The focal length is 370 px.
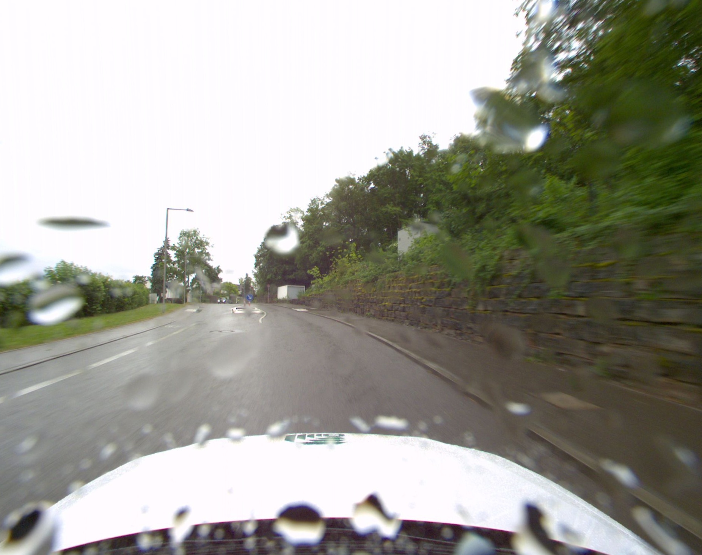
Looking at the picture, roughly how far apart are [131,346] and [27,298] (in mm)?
11781

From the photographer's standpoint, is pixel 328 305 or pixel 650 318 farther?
pixel 328 305

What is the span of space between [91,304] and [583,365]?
28.1m

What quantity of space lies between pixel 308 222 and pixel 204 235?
1089 inches

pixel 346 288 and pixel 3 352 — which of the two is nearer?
pixel 3 352

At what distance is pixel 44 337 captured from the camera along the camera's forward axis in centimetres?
1126

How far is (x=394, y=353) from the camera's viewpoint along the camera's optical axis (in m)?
9.85

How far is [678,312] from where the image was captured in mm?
5601

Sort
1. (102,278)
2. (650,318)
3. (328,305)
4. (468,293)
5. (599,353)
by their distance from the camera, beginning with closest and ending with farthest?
(650,318) < (599,353) < (468,293) < (102,278) < (328,305)

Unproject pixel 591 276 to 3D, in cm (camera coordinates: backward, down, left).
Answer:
(-757, 0, -448)

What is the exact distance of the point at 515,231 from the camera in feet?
36.7

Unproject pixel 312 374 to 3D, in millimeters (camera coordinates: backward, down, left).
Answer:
(-7097, 1884, 793)

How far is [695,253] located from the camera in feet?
18.5

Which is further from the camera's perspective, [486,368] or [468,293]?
[468,293]

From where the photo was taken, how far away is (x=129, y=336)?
13.3m

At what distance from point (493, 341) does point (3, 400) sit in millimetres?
10468

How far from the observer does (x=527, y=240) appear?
1054 cm

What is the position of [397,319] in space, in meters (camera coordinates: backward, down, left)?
(-18.86, 2.13, -2.20)

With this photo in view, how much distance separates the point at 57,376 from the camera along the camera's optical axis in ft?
21.6

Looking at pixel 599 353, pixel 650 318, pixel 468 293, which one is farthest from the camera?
pixel 468 293

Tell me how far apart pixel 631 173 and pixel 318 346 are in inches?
323

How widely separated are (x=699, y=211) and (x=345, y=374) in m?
5.89

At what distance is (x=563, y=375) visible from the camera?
6838mm
